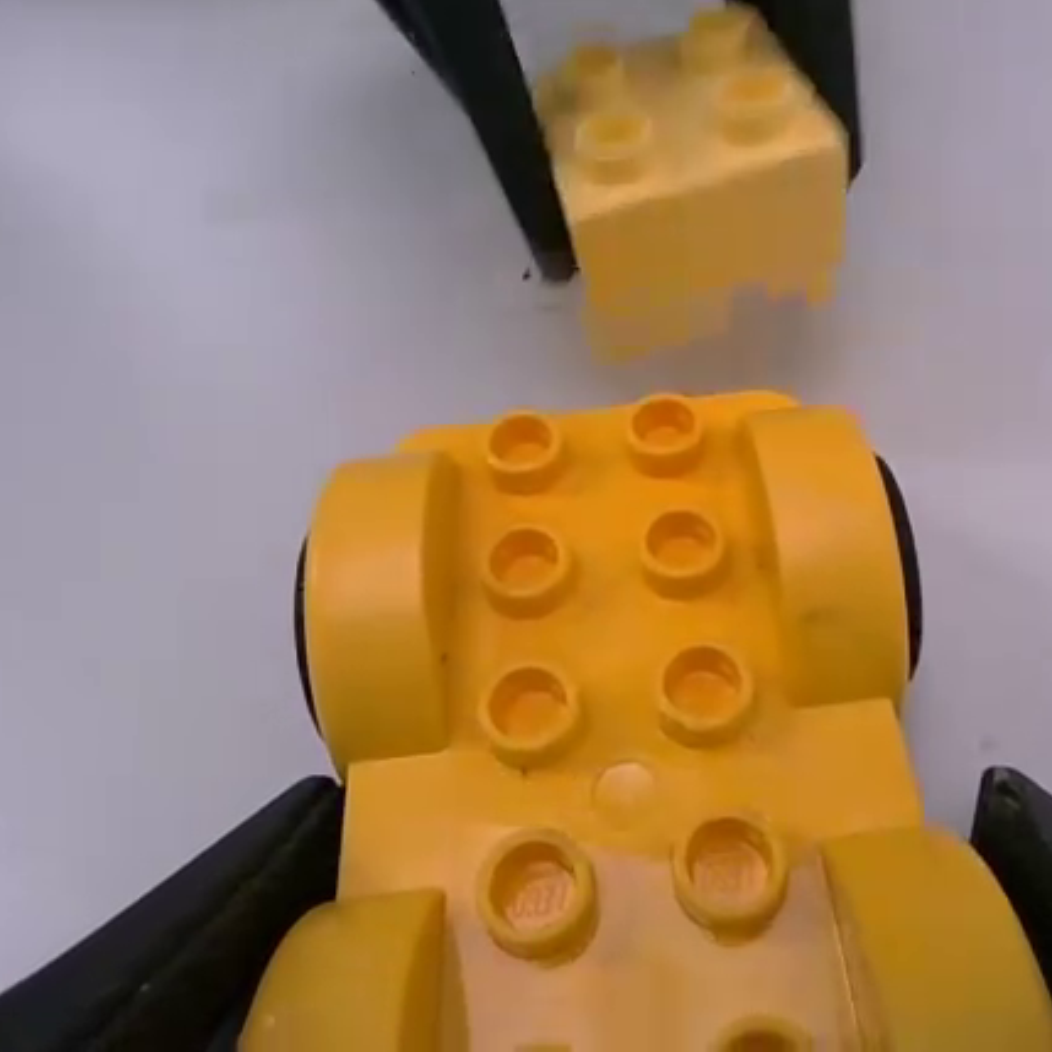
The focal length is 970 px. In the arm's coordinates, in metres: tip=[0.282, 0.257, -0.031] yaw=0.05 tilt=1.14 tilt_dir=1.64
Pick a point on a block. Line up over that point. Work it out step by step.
Block: pixel (695, 145)
Going straight down, the gripper lands at: (659, 827)
Offset right in the image ≈ 0.006 m
Offset up in the image ≈ 0.068 m
Image right, in the arm's axes = (cos(yaw), sin(yaw)) = (cos(0.05), sin(0.05)) = (0.999, 0.050)
Image up, in the arm's axes = (-sin(yaw), cos(yaw)) = (-0.050, 0.999)
Move = offset right · image right + offset up · image up = 0.006 · (0.999, 0.050) + 0.068 · (-0.050, 0.999) = (0.003, 0.068) m
Goal = tip + move = (0.282, 0.257) + (0.003, 0.068) = (0.285, 0.325) m
Distance to move = √(0.003² + 0.068²) = 0.068 m
Lined up before the move (within 0.02 m)? 0.068 ≥ 0.02, so no
